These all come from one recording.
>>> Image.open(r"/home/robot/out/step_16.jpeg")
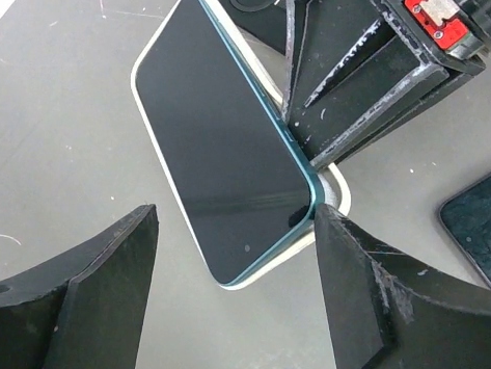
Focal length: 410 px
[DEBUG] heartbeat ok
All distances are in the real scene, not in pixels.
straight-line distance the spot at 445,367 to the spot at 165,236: 32.1 cm
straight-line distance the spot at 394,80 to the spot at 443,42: 2.6 cm
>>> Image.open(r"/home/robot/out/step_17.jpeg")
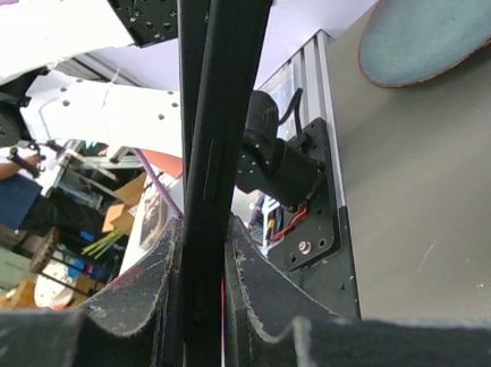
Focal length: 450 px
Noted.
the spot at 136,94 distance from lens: 44.8 cm
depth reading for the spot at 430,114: 42.6 cm
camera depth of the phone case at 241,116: 10.0 cm
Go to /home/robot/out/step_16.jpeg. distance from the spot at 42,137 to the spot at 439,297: 46.0 cm
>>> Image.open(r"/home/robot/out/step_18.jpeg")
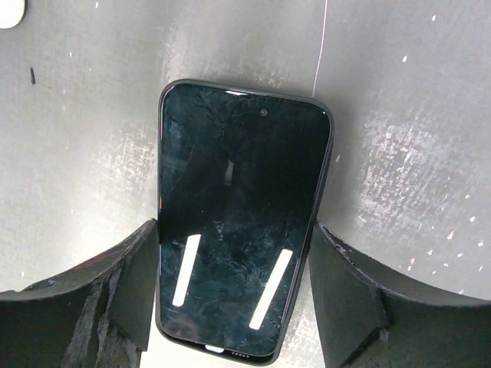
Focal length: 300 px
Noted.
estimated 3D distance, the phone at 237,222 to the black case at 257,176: 2.4 cm
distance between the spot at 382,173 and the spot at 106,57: 14.2 cm
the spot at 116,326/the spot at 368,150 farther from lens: The spot at 368,150
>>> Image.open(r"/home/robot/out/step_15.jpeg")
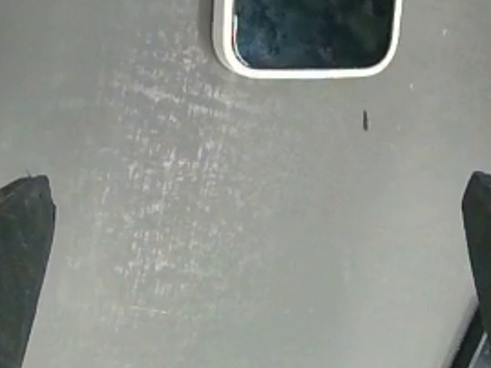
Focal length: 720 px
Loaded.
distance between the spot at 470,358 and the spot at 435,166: 10.2 cm
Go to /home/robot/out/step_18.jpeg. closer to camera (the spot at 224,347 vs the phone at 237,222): The phone at 237,222
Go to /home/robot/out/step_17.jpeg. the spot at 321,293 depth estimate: 42.9 cm
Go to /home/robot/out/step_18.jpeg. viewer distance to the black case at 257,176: 12.9 cm
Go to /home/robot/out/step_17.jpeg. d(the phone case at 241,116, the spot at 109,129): 38.0 cm
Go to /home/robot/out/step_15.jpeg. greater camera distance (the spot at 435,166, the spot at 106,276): The spot at 435,166
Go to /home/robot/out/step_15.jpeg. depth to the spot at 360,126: 29.4 cm
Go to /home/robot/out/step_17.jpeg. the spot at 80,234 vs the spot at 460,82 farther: The spot at 80,234
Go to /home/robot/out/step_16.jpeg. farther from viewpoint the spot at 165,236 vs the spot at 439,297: The spot at 165,236
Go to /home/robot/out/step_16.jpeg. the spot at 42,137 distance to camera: 44.3 cm
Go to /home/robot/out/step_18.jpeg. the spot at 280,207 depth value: 13.2 cm
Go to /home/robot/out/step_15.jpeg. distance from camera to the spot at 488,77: 31.9 cm
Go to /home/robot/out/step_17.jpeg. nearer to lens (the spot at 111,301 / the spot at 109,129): The spot at 111,301
